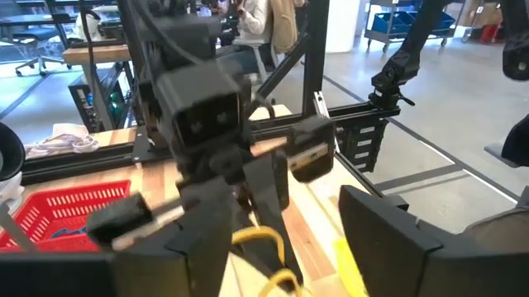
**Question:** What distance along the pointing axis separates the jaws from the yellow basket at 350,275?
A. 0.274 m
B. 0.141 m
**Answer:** B

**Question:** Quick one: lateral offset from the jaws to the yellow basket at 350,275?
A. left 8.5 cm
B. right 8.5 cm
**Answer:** B

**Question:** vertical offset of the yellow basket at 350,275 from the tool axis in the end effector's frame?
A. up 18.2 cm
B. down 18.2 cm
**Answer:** B

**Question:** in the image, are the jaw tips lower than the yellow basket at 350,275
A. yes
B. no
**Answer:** B

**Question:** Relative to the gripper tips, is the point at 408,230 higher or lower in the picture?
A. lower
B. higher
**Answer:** A

